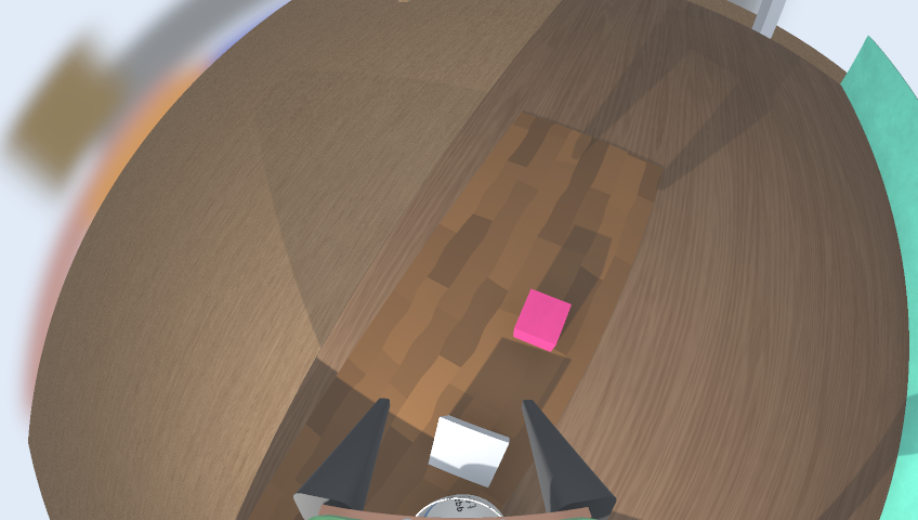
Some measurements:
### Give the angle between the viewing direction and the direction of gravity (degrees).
26

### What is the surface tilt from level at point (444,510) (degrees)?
0

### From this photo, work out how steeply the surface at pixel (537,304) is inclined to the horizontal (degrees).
0

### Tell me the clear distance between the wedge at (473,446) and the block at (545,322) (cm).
8.5

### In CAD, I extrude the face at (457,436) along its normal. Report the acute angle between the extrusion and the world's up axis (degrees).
39

